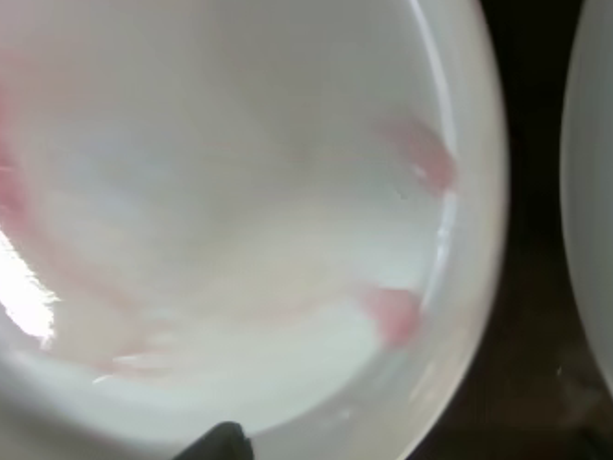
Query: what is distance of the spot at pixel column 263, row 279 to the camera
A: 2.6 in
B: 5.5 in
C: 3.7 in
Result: B
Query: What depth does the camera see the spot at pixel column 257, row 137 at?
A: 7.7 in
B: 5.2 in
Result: B
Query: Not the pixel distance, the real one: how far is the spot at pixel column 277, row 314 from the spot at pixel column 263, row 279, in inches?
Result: 0.3 in
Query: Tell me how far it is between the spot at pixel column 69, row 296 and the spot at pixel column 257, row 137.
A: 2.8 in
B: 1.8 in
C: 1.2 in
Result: A
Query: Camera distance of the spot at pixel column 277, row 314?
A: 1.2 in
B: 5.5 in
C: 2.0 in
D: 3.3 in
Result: B
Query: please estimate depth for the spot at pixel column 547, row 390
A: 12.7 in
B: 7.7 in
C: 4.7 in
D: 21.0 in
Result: C
